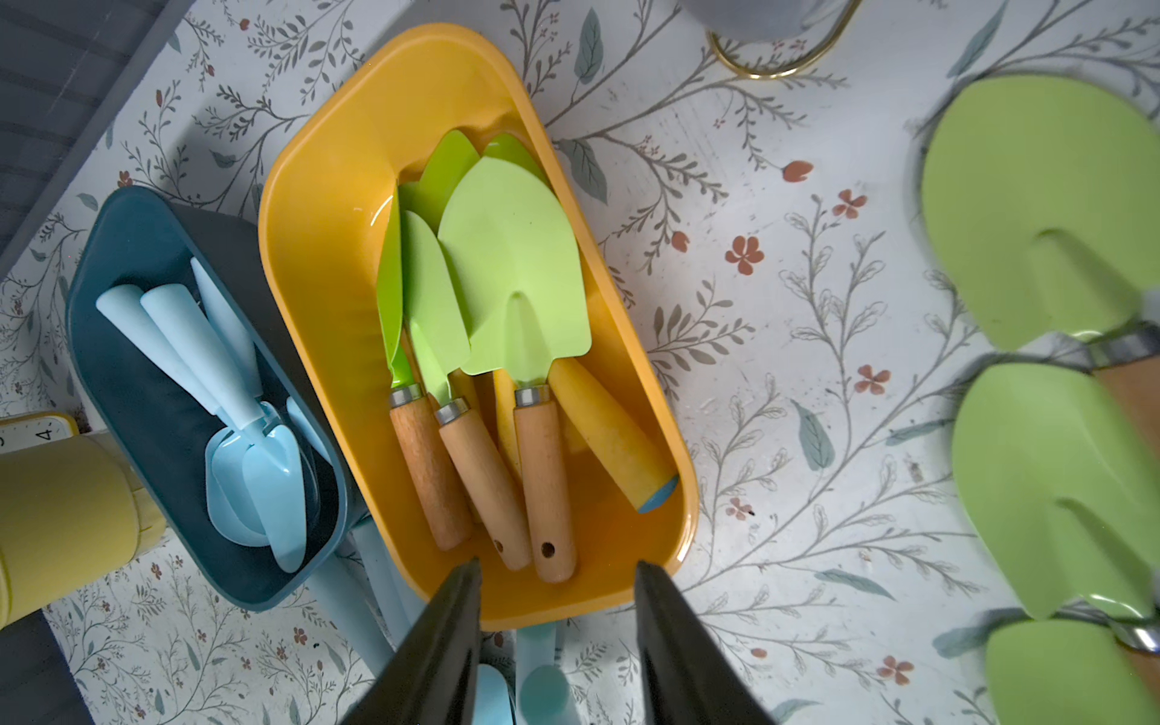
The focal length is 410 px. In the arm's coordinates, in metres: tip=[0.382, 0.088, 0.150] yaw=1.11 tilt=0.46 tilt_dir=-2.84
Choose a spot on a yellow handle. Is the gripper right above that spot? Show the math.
Yellow handle: pixel (642, 469)
Where the gripper would land: (632, 450)
Gap right in the image: about 0.005 m
Gap up in the image: about -0.006 m
Image right, in the arm's axes = (cos(yaw), sin(yaw)) = (cos(1.11), sin(1.11)) = (0.445, 0.896)
Image up, in the arm's axes = (-sin(yaw), cos(yaw)) = (-0.896, 0.445)
Move = gap right * image right + gap up * image up = 0.005 * (0.445, 0.896) + (-0.006) * (-0.896, 0.445) = (0.008, 0.002) m
New position = tip + move = (0.382, 0.088) + (0.008, 0.002) = (0.390, 0.090) m
Length of the move = sqrt(0.008^2 + 0.002^2) = 0.008 m
Lined up (within 0.02 m)? 0.008 < 0.02, so yes
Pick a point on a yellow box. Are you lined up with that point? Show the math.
Yellow box: pixel (437, 84)
Where the gripper would land: (632, 450)
Gap right in the image: about -0.097 m
Gap up in the image: about 0.156 m
Image right, in the arm's axes = (cos(yaw), sin(yaw)) = (cos(1.11), sin(1.11)) = (0.445, 0.896)
Image up, in the arm's axes = (-sin(yaw), cos(yaw)) = (-0.896, 0.445)
Move = gap right * image right + gap up * image up = -0.097 * (0.445, 0.896) + 0.156 * (-0.896, 0.445) = (-0.183, -0.017) m
New position = tip + move = (0.382, 0.088) + (-0.183, -0.017) = (0.199, 0.071) m
Length of the move = sqrt((-0.183)^2 + (-0.017)^2) = 0.184 m
Lined up (within 0.02 m)? 0.184 >= 0.02, so no
